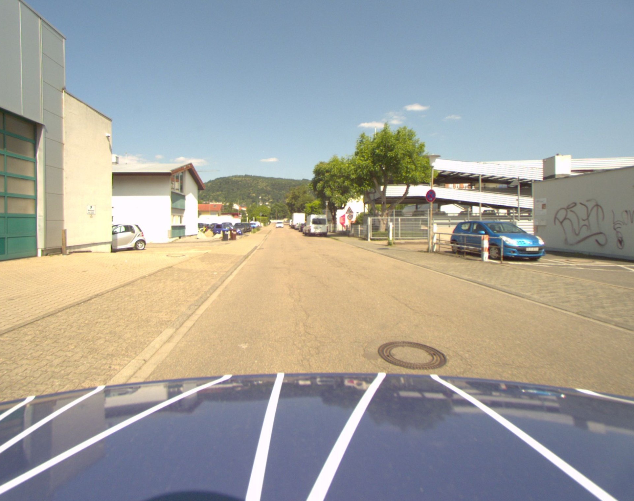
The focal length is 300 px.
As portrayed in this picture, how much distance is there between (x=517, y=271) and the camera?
9.97m

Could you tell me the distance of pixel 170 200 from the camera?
21654 millimetres

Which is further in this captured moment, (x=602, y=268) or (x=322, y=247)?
(x=322, y=247)

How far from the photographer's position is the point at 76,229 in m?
11.2

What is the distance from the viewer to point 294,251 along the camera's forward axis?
17105mm

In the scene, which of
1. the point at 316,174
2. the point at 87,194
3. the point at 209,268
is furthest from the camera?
the point at 316,174

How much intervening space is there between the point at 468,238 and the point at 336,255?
5737mm

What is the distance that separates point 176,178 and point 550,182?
78.4 ft

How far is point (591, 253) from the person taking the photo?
44.2ft

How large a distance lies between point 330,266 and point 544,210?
11721 mm

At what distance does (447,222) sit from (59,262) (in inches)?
1282

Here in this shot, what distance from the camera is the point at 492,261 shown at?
1191 cm

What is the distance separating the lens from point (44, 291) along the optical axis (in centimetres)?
604

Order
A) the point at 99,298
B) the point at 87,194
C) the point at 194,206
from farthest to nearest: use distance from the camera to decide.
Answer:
the point at 194,206, the point at 87,194, the point at 99,298

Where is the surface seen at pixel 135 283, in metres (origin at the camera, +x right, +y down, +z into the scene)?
(-4.76, 0.85, 7.35)

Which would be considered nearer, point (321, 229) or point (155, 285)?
point (155, 285)

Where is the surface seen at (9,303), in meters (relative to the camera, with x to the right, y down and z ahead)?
(-5.82, 1.02, 5.08)

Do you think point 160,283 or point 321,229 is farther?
point 321,229

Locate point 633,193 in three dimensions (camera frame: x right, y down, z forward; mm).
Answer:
(10739, -2015, 11591)

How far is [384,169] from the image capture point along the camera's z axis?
26.3 m

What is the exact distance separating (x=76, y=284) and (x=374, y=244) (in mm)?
18307

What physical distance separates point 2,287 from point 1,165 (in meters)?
4.75

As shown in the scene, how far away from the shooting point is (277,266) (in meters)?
11.3
